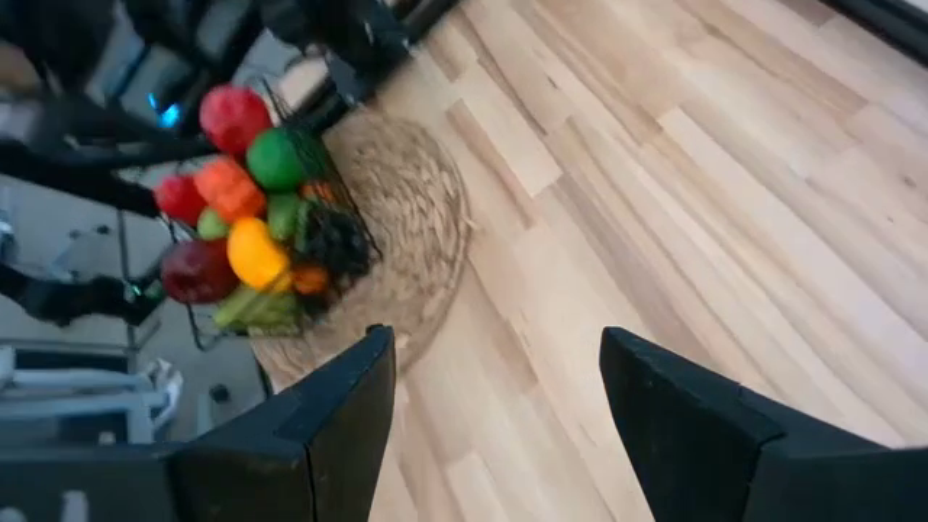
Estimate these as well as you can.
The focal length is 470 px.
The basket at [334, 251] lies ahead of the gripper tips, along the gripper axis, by 37.4 cm.
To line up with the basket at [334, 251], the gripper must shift left.
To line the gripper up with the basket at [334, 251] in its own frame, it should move 14.4 cm to the left and 10.5 cm down.
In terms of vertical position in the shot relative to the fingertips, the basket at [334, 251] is further up.
